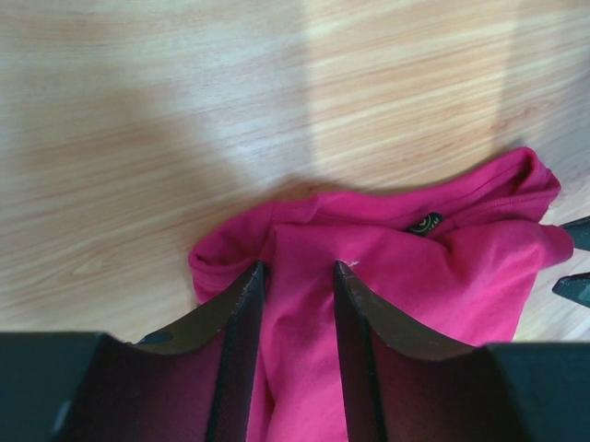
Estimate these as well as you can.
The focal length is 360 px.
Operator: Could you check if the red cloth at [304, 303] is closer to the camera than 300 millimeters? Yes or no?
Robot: yes
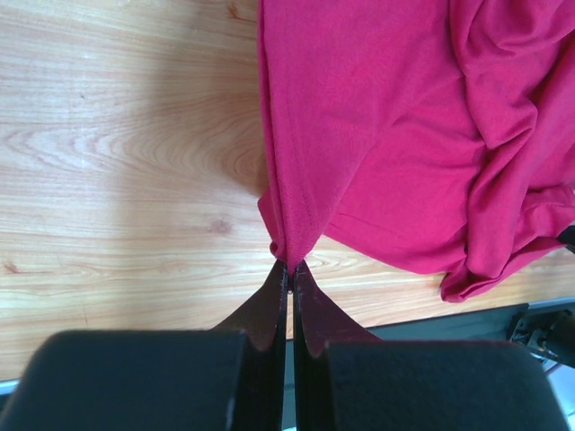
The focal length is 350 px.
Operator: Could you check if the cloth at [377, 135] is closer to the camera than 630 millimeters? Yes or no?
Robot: yes
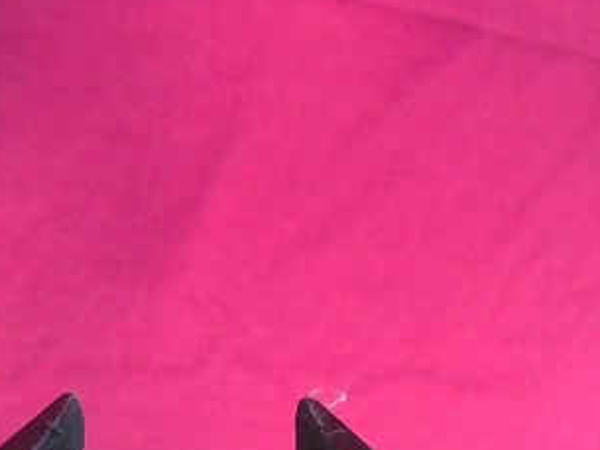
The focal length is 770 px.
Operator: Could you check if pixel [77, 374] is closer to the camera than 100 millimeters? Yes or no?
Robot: no
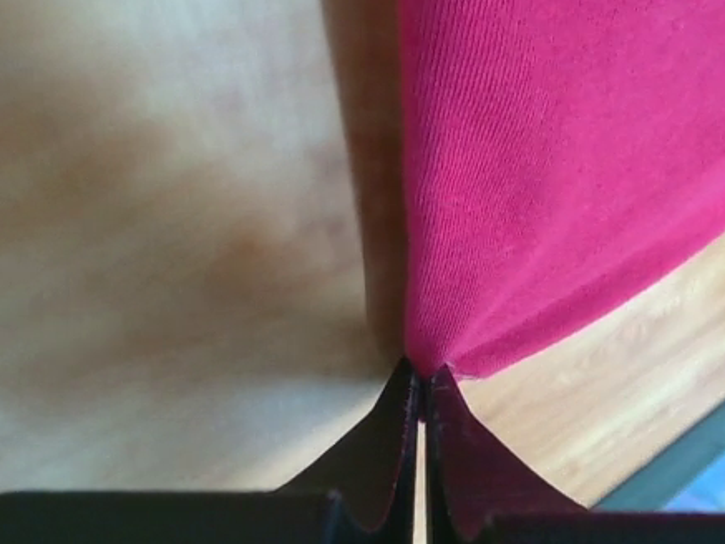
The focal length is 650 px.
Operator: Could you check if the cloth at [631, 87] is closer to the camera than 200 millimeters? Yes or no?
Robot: yes
